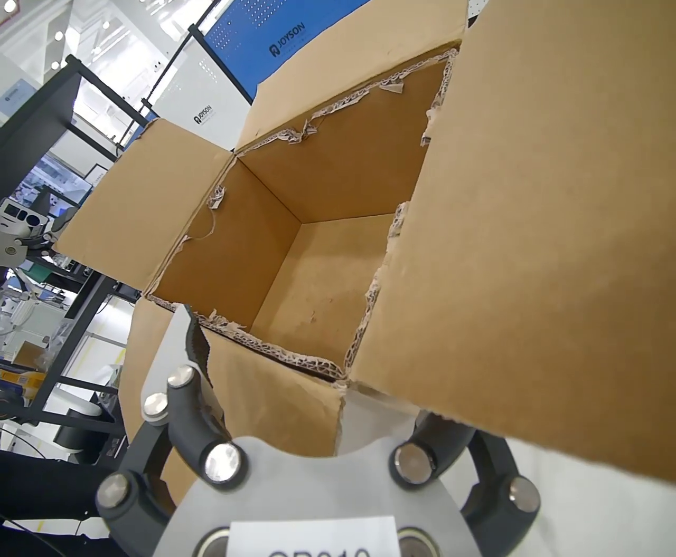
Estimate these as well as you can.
- depth from camera for the spot at pixel (152, 154)
1: 13 inches
2: 9 inches
3: 20 inches
- 1
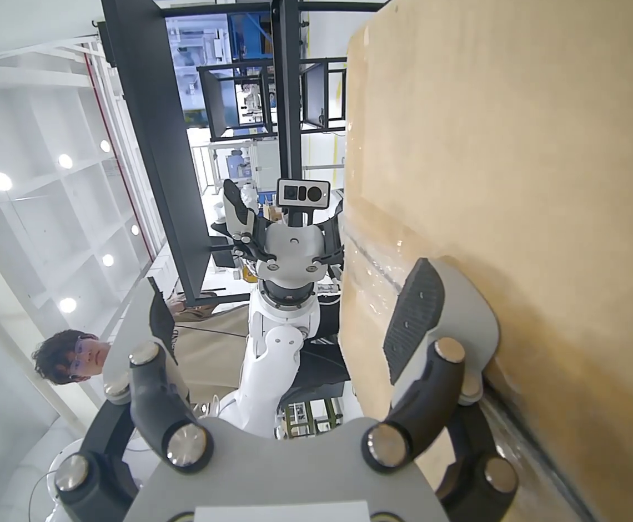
- depth from camera for the spot at pixel (375, 356)
1: 11 inches
2: 17 inches
3: 7 inches
- 3
